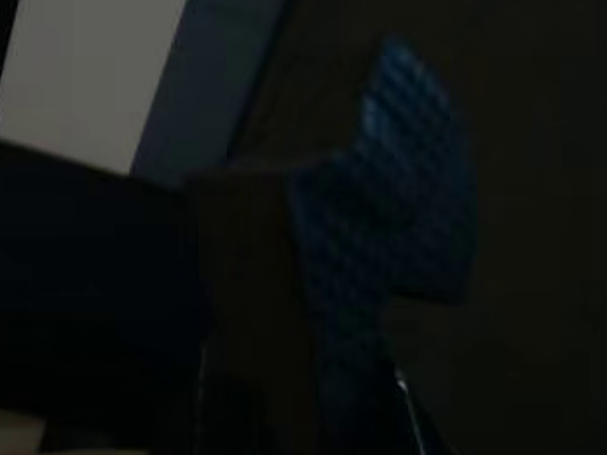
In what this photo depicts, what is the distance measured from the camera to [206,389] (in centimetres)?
7.6

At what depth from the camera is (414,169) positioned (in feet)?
0.250

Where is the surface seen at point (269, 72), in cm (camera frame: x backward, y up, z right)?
(-65.2, 14.2, -3.2)

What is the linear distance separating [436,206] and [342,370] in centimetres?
2.2

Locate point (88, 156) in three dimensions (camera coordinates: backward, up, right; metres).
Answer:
(-0.588, 0.061, -0.182)

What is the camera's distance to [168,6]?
21.31 inches

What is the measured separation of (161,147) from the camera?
1.943ft

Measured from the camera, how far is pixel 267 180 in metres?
0.065

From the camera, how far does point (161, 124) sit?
1.905 ft

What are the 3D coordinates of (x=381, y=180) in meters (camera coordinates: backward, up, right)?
(-0.071, 0.005, 0.007)

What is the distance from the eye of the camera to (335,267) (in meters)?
0.068

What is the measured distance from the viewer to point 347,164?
0.067m

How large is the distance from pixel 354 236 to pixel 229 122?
596 millimetres

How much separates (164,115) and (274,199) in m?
0.536

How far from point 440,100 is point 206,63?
1.789 ft

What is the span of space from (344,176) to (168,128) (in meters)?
0.542

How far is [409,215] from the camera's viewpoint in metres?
0.076
